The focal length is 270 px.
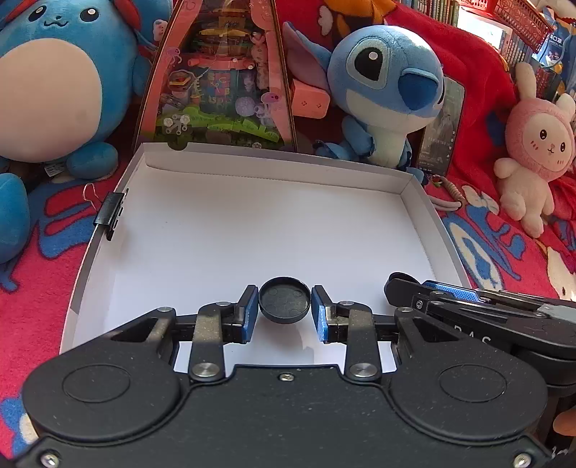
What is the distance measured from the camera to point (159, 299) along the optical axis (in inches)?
6.63

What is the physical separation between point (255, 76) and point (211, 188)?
11.5cm

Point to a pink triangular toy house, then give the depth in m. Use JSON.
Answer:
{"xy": [219, 83], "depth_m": 0.226}

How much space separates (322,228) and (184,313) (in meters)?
0.142

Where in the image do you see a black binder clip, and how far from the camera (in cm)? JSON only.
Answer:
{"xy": [111, 214], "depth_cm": 16.5}

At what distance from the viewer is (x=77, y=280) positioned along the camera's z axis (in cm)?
12.8

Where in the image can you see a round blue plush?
(50, 90)

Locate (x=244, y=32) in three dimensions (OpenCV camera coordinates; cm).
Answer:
(-3.7, -17.3, 19.1)

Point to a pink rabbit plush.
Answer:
(532, 155)

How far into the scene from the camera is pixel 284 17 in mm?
244

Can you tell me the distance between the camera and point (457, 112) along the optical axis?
339 mm

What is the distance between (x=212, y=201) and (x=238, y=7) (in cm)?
17.8

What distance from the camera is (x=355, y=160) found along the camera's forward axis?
283 mm

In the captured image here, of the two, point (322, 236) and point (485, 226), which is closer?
point (322, 236)

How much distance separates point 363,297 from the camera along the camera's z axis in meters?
0.209

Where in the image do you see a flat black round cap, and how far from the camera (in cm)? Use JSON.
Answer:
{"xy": [284, 303], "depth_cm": 16.3}

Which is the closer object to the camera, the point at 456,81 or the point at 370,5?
the point at 370,5

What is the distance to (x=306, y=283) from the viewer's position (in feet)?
0.675

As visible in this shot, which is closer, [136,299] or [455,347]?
[455,347]

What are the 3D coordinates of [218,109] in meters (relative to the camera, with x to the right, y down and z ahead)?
(-0.067, -0.115, 0.242)

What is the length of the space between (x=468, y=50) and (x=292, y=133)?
33.9 cm

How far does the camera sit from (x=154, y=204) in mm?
220

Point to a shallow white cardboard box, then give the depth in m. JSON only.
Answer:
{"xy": [273, 169], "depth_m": 0.267}
